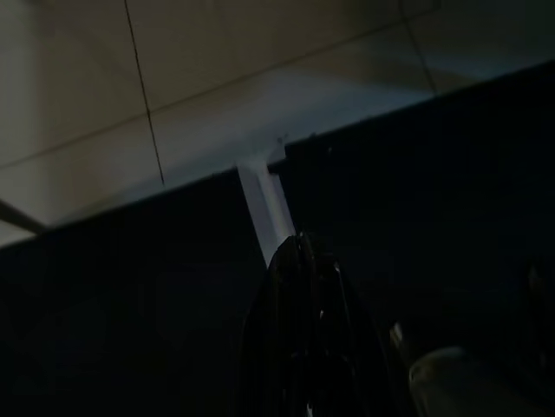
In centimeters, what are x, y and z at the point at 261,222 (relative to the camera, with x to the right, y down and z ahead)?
(-3.1, 2.4, 62.5)

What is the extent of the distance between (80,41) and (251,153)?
515mm

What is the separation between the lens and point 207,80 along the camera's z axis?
0.73 m

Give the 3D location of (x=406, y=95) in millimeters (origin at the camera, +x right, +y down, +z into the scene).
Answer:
(236, -211, 649)

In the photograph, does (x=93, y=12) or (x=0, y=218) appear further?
(x=93, y=12)

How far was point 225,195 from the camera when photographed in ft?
2.14

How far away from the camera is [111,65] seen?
78.0 centimetres

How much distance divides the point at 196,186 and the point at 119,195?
0.558 ft

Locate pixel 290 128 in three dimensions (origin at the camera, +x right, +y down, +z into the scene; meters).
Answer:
(0.021, -0.153, 0.664)

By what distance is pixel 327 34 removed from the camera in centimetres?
70.8

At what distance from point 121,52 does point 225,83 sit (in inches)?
10.56

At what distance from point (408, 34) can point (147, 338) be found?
75.2 cm

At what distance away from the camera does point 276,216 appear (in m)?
0.62

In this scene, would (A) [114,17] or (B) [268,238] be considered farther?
(A) [114,17]

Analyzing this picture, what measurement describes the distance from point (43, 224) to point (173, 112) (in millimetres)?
360

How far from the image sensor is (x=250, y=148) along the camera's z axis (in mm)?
667

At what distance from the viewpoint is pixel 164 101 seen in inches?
29.02

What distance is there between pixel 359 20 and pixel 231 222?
481 millimetres

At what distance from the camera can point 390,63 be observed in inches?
26.46

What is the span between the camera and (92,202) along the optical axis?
0.72 metres
